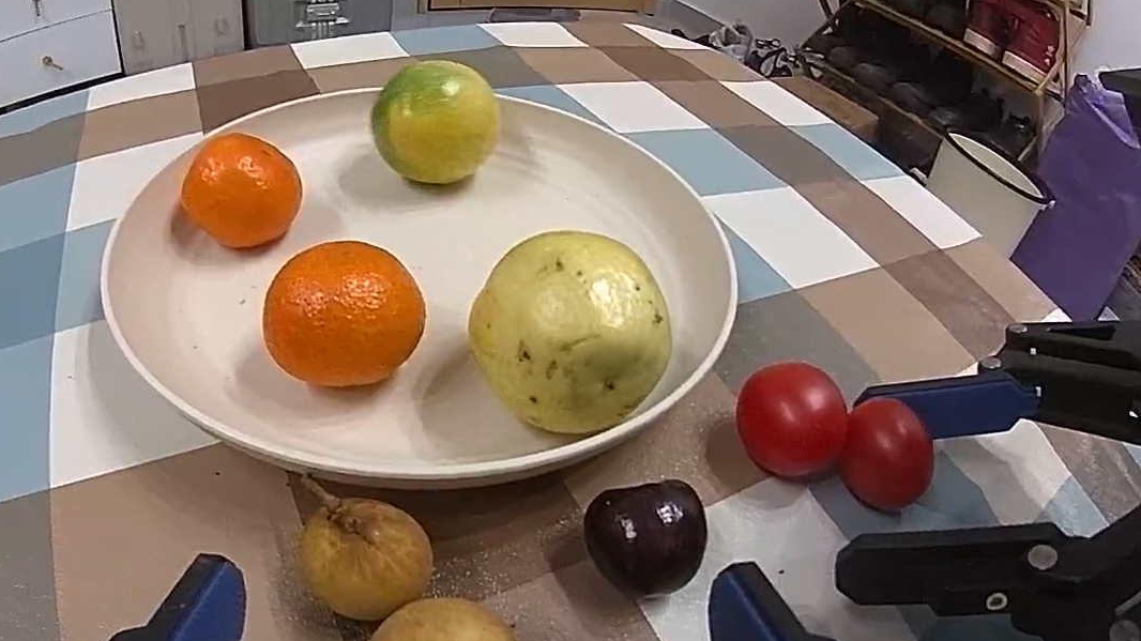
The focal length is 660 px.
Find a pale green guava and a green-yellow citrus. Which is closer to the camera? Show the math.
Pale green guava: at (569, 332), depth: about 16.5 cm
Green-yellow citrus: at (436, 123), depth: about 25.2 cm
Comparison: 16.5 < 25.2
Answer: pale green guava
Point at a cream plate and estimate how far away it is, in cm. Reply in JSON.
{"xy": [385, 217], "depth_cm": 27.0}
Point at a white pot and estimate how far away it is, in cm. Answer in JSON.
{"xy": [987, 185], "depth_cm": 99.9}
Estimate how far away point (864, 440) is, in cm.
18.8
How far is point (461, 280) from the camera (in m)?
0.248
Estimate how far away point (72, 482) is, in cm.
18.0
